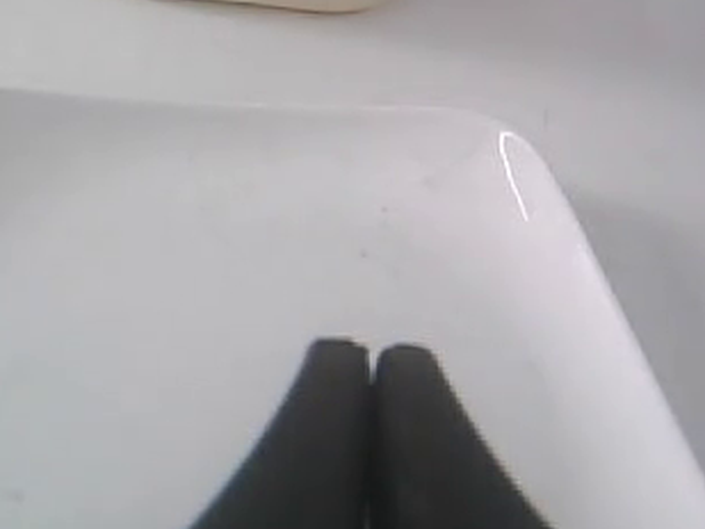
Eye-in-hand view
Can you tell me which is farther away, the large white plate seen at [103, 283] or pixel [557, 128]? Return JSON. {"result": "pixel [557, 128]"}
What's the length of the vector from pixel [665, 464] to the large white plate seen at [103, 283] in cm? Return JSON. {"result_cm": 17.2}
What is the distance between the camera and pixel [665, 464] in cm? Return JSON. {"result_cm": 32.0}
